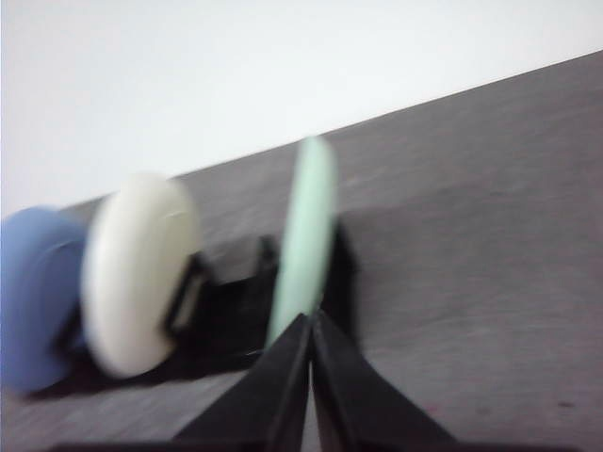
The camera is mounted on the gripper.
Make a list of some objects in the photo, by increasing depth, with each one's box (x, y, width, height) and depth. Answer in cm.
1. light green plate: [267, 137, 69, 209]; 29.1 cm
2. white plate: [82, 174, 119, 204]; 35.7 cm
3. blue plate: [0, 208, 86, 185]; 42.2 cm

